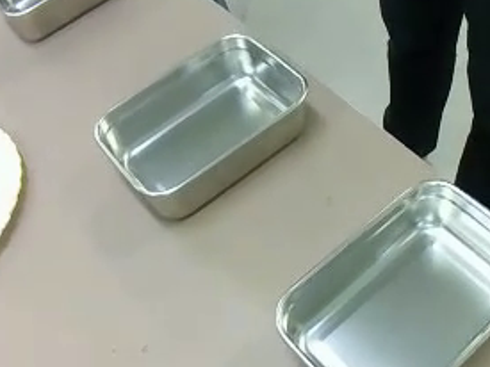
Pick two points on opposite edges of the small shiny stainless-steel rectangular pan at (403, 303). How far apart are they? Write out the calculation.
Real size ≈ 13.1 cm
Edges: (351, 239), (468, 356)
Size in pixels = √((468 - 351)² + (356 - 239)²) = 165 px
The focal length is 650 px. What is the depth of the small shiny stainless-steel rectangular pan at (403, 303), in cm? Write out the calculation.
Depth = focal length · real size / size in pixels = 650 · 13.1 / 165 = 51.6 cm
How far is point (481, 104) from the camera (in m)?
1.194
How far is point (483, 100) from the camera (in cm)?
118.0
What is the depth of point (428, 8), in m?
1.152
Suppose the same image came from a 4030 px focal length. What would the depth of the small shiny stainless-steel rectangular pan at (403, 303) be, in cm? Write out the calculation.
Depth = focal length · real size / size in pixels = 4030 · 13.1 / 165 = 320.0 cm
